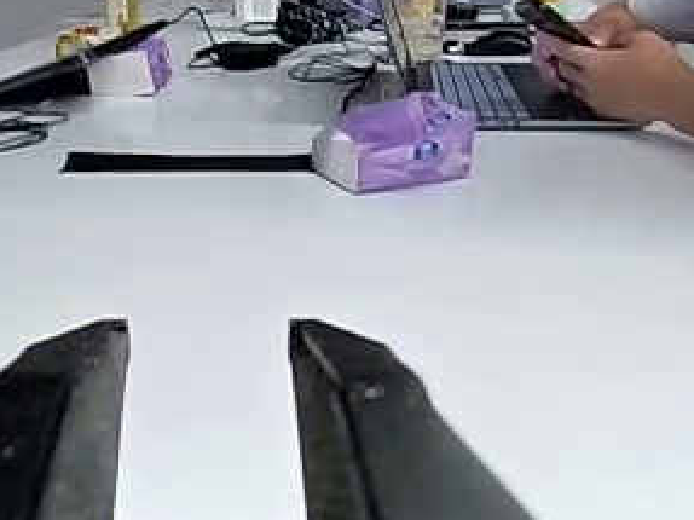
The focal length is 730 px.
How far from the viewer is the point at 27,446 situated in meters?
0.063

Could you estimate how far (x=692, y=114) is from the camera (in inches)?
28.82

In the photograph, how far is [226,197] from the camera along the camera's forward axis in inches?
24.83

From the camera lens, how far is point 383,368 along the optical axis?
79mm

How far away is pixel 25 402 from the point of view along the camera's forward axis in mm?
68

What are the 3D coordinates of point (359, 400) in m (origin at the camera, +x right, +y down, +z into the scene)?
(0.001, 0.014, 0.073)

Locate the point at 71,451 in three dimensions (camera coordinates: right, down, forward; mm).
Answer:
(-26, 18, 67)

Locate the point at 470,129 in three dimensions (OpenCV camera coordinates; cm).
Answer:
(10.2, -11.1, 65.7)

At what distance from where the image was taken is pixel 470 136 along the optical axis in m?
0.660

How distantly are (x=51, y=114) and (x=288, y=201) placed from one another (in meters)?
0.426

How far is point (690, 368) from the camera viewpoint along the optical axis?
0.409 metres

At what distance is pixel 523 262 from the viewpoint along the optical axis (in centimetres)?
52.1

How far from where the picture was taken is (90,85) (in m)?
0.984
